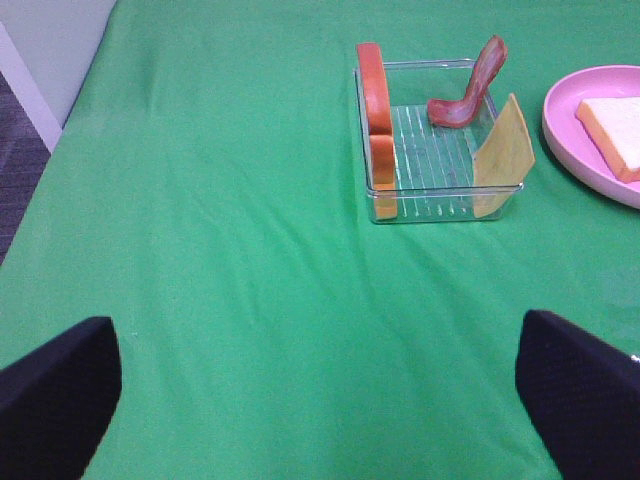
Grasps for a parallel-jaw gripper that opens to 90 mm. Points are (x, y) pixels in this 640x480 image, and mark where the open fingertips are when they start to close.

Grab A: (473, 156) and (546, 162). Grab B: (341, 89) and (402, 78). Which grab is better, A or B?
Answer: A

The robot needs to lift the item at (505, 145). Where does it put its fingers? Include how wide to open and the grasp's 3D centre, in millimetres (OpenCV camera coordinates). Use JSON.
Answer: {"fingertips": [[352, 126], [400, 119]], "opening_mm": 40, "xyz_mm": [48, -78, 405]}

